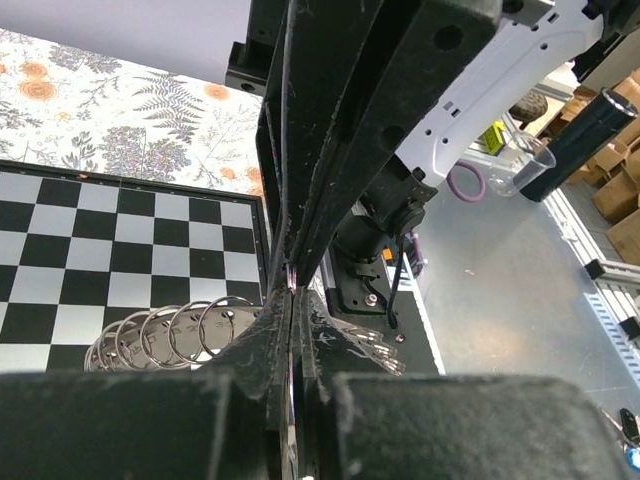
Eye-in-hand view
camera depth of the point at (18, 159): 439 millimetres
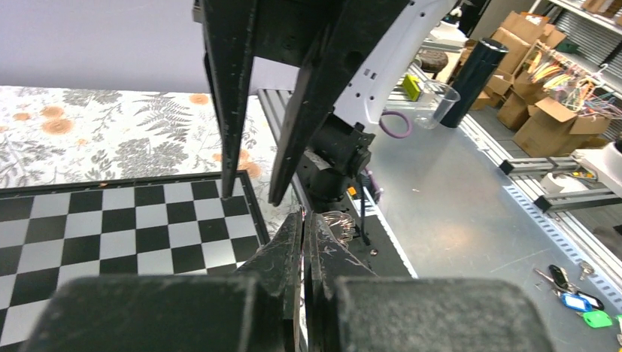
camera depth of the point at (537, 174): 758 millimetres
